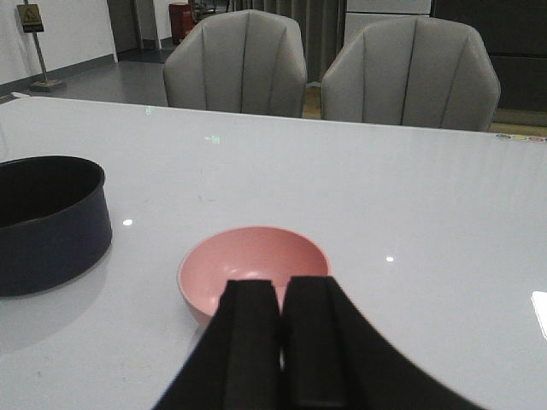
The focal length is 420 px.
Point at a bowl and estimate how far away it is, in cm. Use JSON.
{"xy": [256, 256], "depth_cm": 42.4}
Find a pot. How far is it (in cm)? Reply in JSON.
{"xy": [48, 221], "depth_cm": 39.6}
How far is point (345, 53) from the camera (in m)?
1.21
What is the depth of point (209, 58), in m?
1.39
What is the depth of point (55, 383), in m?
0.34
